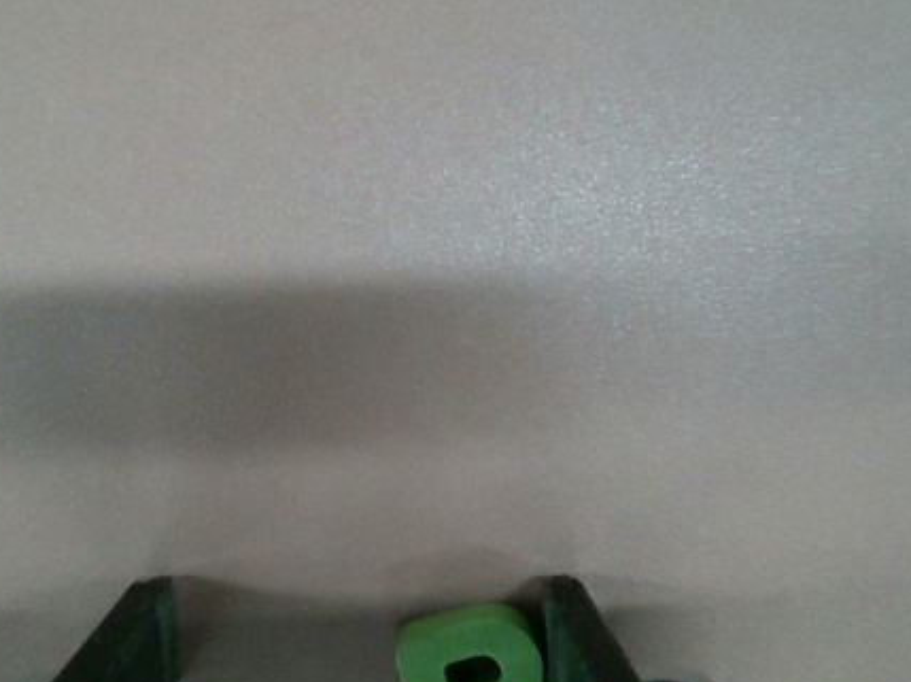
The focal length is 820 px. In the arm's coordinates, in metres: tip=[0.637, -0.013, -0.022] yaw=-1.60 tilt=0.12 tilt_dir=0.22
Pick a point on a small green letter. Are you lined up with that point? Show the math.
Small green letter: at (468, 663)
Going straight down, the gripper lands at: (359, 606)
Gap right in the image ≈ 0.021 m
Gap up in the image ≈ -0.003 m
Image right, in the arm's axes = (cos(yaw), sin(yaw)) = (cos(-1.60), sin(-1.60)) = (-0.029, -1.000)
Image up, in the arm's axes = (-sin(yaw), cos(yaw)) = (1.000, -0.029)
Move = gap right · image right + gap up · image up = 0.021 · (-0.029, -1.000) + (-0.003) · (1.000, -0.029) = (-0.004, -0.021) m
Target = tip + move = (0.637, -0.013) + (-0.004, -0.021) = (0.633, -0.034) m
Length of the move = √((-0.004)² + (-0.021)²) = 0.021 m
Lined up (within 0.02 m)? 0.021 ≥ 0.02, so no
